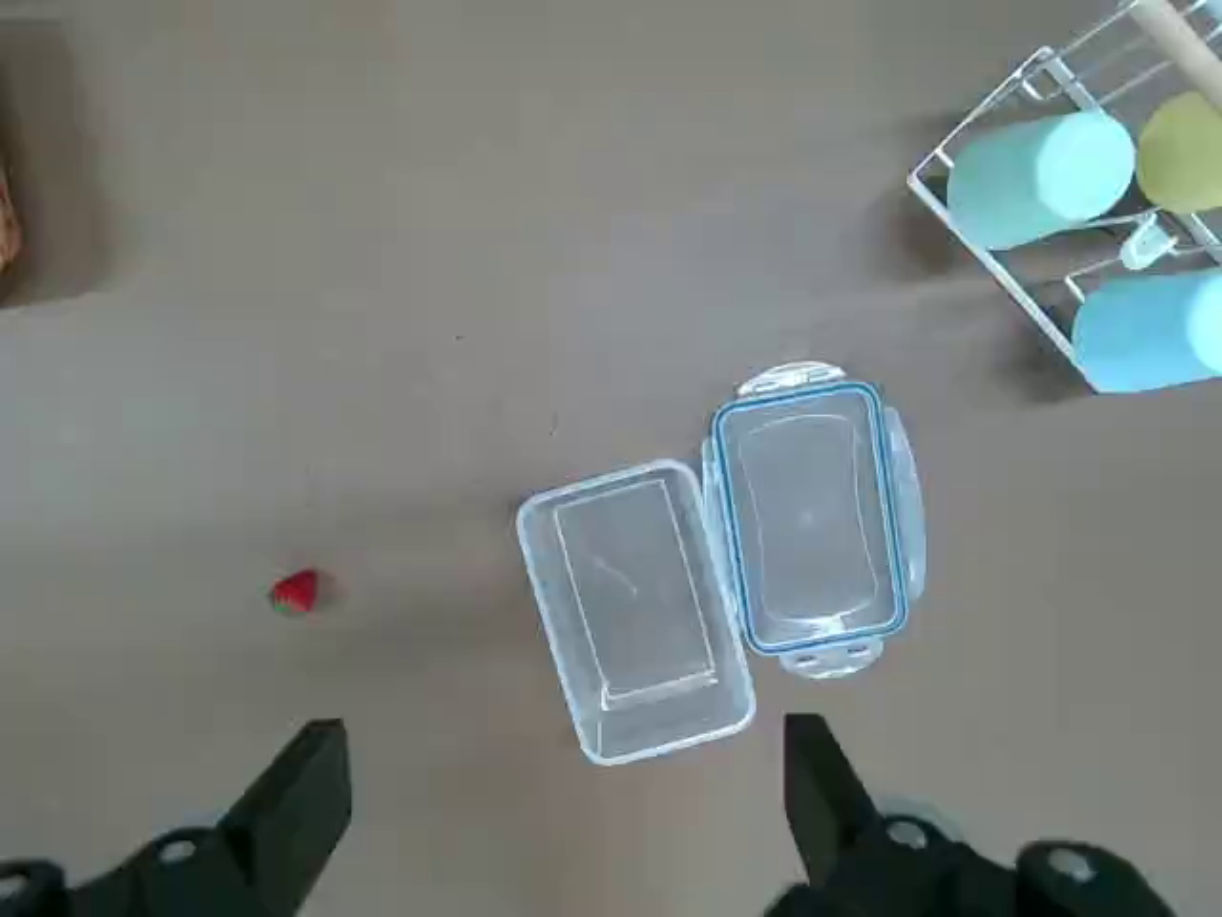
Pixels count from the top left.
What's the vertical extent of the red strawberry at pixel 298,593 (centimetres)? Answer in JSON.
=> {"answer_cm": 2.0}
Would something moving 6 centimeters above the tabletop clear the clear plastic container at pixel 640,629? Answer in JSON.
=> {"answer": true}
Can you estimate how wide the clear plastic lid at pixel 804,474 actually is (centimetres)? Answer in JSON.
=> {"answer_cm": 13.2}
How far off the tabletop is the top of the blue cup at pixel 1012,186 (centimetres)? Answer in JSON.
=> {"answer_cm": 15.5}
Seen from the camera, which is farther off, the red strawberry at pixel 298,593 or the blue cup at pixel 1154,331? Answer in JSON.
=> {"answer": "red strawberry"}
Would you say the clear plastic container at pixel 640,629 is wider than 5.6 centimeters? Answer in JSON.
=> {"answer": true}
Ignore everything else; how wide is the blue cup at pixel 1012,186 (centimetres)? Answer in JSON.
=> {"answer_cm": 6.5}
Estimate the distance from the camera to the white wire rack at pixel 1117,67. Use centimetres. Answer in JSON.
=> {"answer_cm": 54.2}
